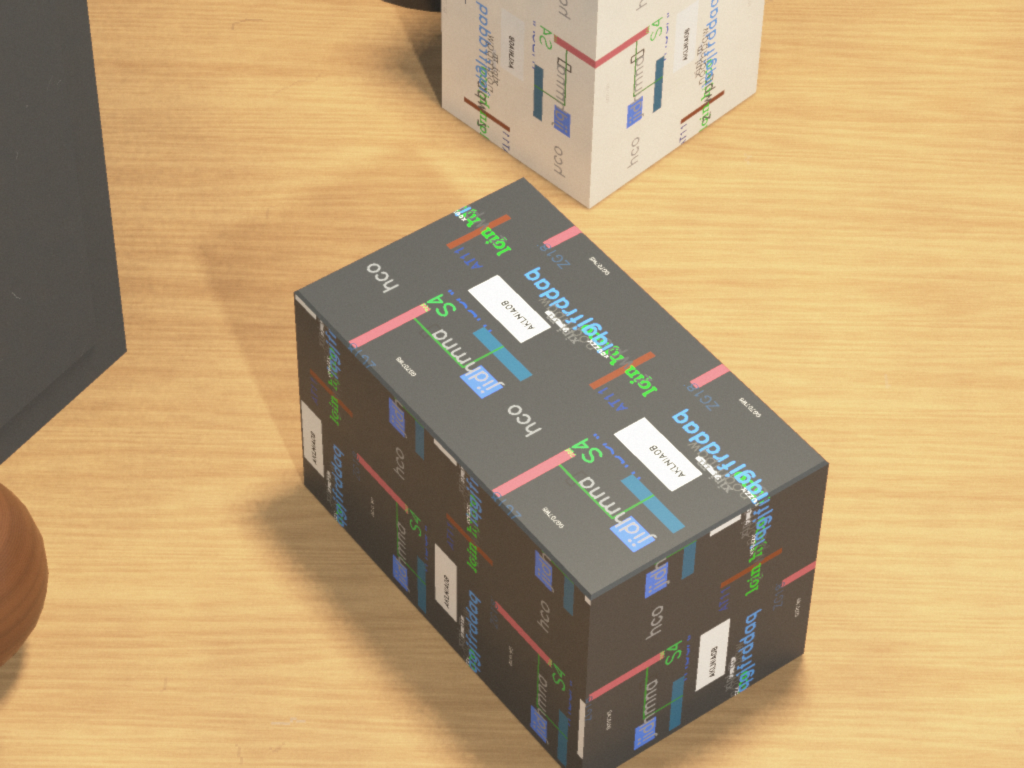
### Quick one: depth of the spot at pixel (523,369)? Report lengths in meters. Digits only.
0.736

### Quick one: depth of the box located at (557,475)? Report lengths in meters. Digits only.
0.713

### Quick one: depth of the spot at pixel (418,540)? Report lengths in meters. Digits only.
0.758

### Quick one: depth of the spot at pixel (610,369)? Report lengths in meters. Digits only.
0.736

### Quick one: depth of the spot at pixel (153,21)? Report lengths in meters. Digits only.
0.932

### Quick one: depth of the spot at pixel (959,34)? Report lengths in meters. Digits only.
0.933

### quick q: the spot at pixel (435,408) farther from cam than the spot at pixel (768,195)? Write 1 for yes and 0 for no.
0

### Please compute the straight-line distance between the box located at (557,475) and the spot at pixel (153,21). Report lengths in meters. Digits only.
0.281

